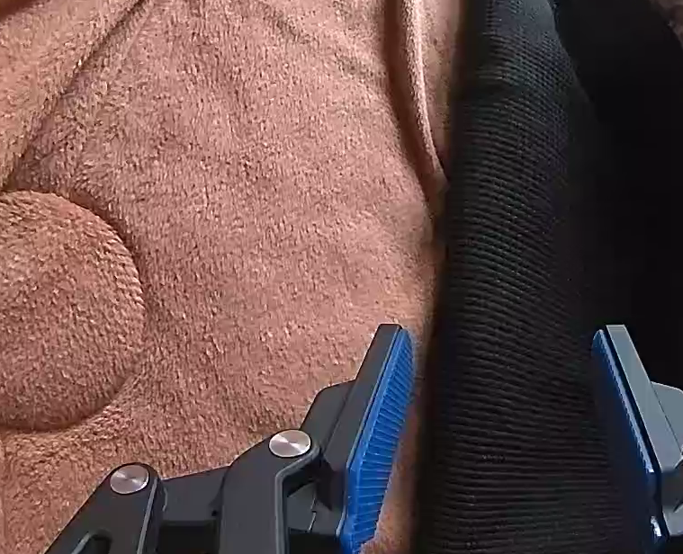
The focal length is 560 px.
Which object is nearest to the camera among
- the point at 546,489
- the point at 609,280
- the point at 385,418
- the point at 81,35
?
the point at 385,418

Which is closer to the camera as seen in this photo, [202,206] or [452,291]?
[202,206]

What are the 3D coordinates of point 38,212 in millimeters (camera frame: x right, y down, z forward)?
(-74, -12, 118)

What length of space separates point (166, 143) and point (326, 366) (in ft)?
0.242

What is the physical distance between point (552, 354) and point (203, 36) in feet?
0.491

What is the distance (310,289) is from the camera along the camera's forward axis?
0.158 m

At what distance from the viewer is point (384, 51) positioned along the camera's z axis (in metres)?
0.185

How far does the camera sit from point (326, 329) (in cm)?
15.8

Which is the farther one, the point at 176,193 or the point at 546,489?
the point at 546,489

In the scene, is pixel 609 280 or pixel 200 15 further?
pixel 609 280

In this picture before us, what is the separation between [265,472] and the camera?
0.081 meters

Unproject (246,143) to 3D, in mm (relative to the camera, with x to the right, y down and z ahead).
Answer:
(-28, -36, 151)

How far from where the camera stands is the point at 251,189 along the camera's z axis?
0.150 m

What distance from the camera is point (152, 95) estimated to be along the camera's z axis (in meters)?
0.137

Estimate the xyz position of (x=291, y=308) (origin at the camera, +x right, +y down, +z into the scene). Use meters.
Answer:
(-0.014, 0.009, 0.154)

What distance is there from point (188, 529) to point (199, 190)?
89 mm

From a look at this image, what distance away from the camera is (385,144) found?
0.181 meters

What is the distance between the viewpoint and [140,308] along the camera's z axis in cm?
13.2

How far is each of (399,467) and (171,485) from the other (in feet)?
0.315

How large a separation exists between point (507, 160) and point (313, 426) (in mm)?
124

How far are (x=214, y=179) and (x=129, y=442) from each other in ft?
0.232

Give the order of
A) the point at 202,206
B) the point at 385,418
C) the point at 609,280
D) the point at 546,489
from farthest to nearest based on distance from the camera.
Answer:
the point at 609,280 > the point at 546,489 > the point at 202,206 > the point at 385,418

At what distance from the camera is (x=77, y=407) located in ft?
0.393
